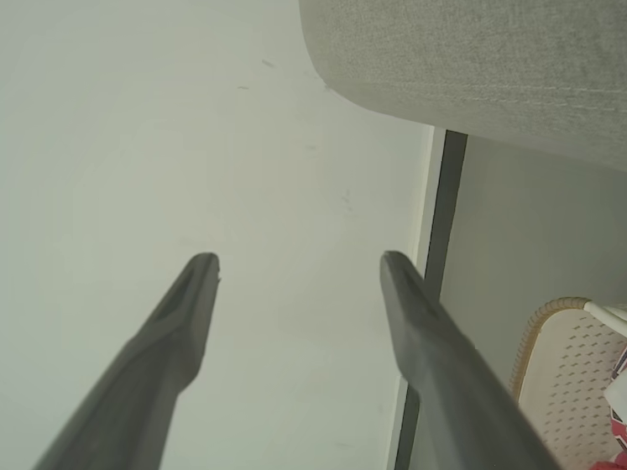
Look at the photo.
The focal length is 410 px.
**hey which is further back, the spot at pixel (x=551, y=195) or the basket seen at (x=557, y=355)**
spot at pixel (x=551, y=195)

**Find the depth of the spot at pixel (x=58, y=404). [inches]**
28.4

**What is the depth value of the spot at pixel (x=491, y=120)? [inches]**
8.8

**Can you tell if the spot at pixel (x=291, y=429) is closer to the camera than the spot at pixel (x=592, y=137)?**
no

